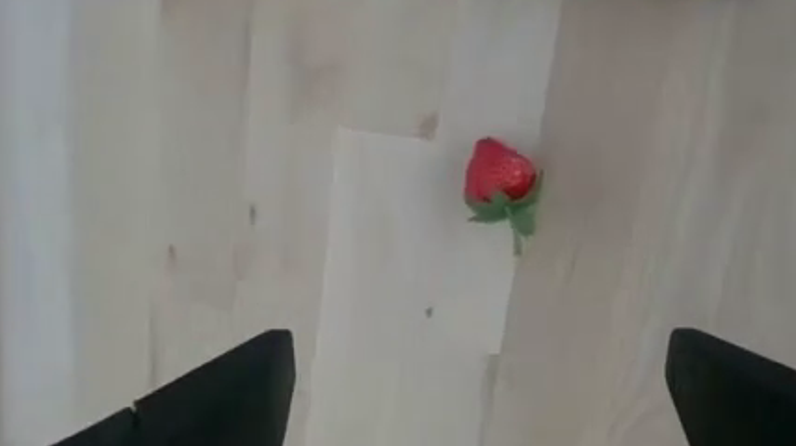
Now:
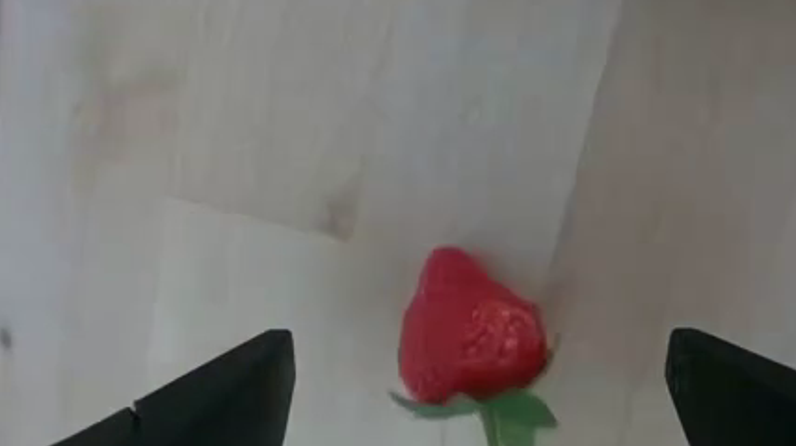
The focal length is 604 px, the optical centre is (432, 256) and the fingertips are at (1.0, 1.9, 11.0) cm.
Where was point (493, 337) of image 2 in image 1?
[509, 170]
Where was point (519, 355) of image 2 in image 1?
[522, 178]
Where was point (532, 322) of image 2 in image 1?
[527, 164]
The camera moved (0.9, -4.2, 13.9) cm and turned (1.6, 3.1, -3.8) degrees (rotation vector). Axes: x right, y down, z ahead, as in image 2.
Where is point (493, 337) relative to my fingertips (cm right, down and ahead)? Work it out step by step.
Match in image 1: (509, 170)
Lens distortion: small
With the camera's turn undone = (509, 170) rotated by (-1.6, -3.1, 3.8) degrees = (481, 192)
Disparity in y = 192 − 337 = -145 px
Pixels from centre = 192 − 256 = -64 px
Depth = (focal length × move down − pixels from centre × move ahead) ÷ disparity = (604 × (-4.2) − (-64) × 13.9) ÷ (-145) = (-2536.8 − (-889.6)) ÷ (-145) = -1647.2 ÷ (-145) = 11.4 cm
Right of the camera = (x − centre x) × depth ÷ focal length = (493 − 432) × 11.4 ÷ 604 = 1.2 cm
Down from the camera = (y − centre y) × depth ÷ focal length = (337 − 256) × 11.4 ÷ 604 = 1.5 cm
From the fingertips = (right, down, depth) − fingertips = (1.2, 1.5, 11.4) − (1.0, 1.9, 11.0) = (0.2, -0.4, 0.4) cm
Between the fingers? maybe
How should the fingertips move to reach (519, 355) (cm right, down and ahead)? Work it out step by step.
Match in image 1: (522, 178)
Lens distortion: small
With the camera's turn undone = (522, 178) rotated by (-1.6, -3.1, 3.8) degrees = (493, 201)
Disparity in y = 201 − 355 = -154 px
Pixels from centre = 201 − 256 = -55 px
Depth = (focal length × move down − pixels from centre × move ahead) ÷ disparity = (604 × (-4.2) − (-55) × 13.9) ÷ (-154) = (-2536.8 − (-764.5)) ÷ (-154) = -1772.3 ÷ (-154) = 11.5 cm
Right of the camera = (x − centre x) × depth ÷ focal length = (519 − 432) × 11.5 ÷ 604 = 1.7 cm
Down from the camera = (y − centre y) × depth ÷ focal length = (355 − 256) × 11.5 ÷ 604 = 1.9 cm
From the fingertips = (right, down, depth) − fingertips = (1.7, 1.9, 11.5) − (1.0, 1.9, 11.0) = (0.7, 0.0, 0.5) cm
Between the fingers? maybe
